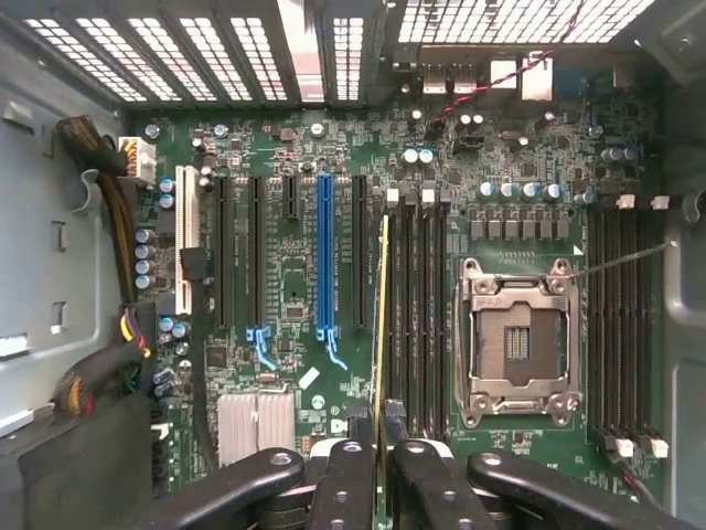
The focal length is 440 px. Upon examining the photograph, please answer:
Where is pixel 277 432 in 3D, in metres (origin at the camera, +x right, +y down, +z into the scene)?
(-0.044, 0.095, 0.254)

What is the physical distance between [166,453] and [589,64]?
1.110 ft

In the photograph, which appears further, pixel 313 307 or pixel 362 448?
pixel 313 307

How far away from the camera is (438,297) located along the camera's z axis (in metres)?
0.261

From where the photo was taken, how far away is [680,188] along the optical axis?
25.4 cm

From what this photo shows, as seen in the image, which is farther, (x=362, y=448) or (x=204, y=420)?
(x=204, y=420)

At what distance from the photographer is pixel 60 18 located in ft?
0.549

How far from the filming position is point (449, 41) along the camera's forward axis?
0.739 feet

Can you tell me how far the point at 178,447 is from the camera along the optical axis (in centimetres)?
26.3

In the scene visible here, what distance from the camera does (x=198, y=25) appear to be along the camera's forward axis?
0.571 ft

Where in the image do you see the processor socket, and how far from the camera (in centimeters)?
(520, 343), 26.2 centimeters

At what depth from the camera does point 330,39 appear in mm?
184

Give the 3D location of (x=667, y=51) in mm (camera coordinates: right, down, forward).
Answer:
(153, -106, 209)

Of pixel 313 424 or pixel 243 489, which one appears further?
pixel 313 424

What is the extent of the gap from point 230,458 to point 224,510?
187mm

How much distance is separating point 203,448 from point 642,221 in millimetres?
298

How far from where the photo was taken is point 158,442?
10.12 inches

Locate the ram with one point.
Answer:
(381,330)

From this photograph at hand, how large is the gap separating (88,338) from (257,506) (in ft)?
0.592
